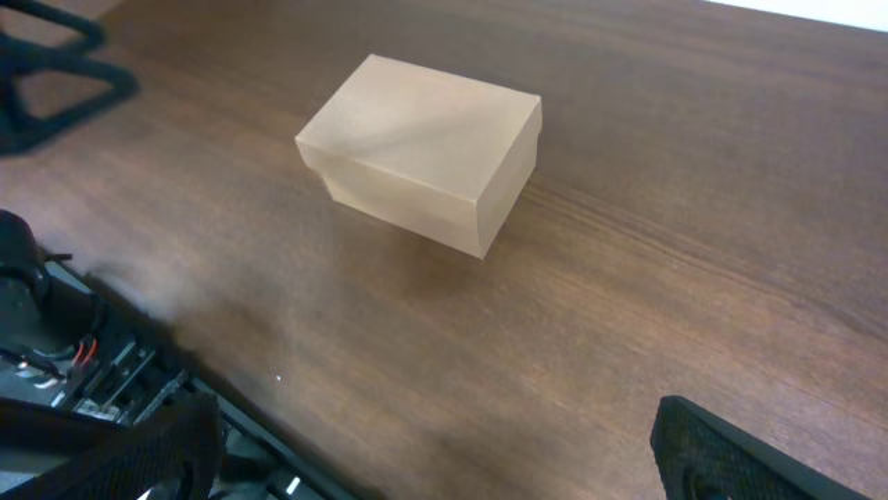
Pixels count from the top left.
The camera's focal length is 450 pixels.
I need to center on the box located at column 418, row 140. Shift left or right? Left, no doubt.
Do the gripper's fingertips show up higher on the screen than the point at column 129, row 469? Yes.
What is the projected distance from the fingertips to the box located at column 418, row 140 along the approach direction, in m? 0.339 meters along the approach axis.
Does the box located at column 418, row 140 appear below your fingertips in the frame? No.
